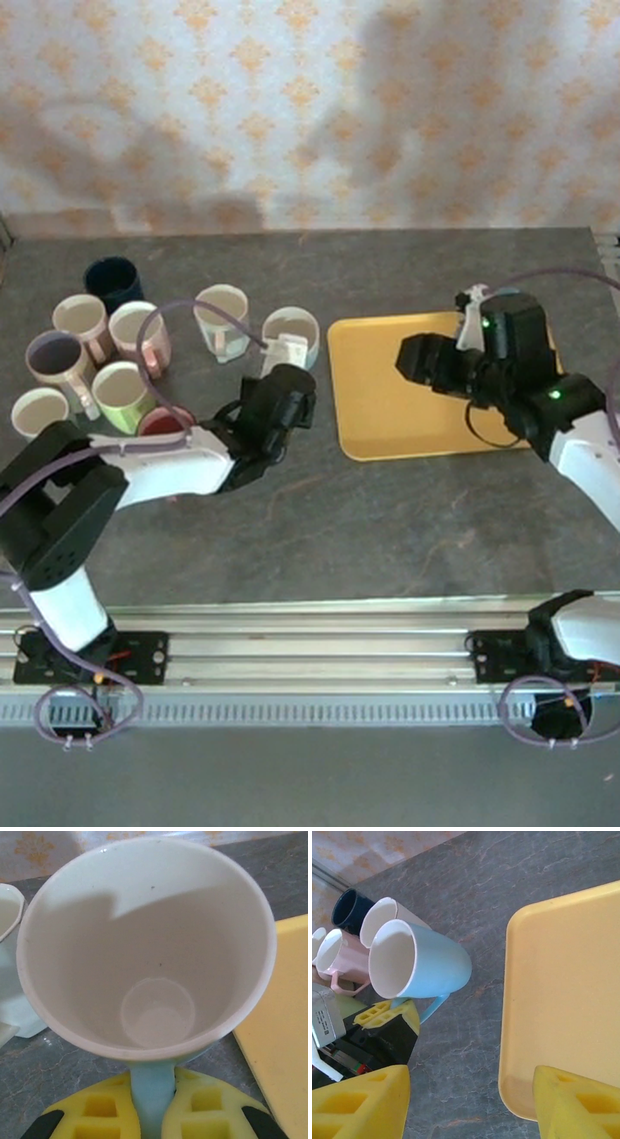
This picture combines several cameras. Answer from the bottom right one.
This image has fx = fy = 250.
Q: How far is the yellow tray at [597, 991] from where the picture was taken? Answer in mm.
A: 274
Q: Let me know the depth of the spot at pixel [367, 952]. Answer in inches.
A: 18.2
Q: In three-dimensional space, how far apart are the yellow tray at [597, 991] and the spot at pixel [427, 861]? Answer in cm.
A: 46.5
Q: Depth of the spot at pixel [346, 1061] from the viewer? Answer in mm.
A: 211
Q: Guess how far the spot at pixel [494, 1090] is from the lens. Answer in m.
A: 0.312
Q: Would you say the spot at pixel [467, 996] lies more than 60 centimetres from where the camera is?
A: no
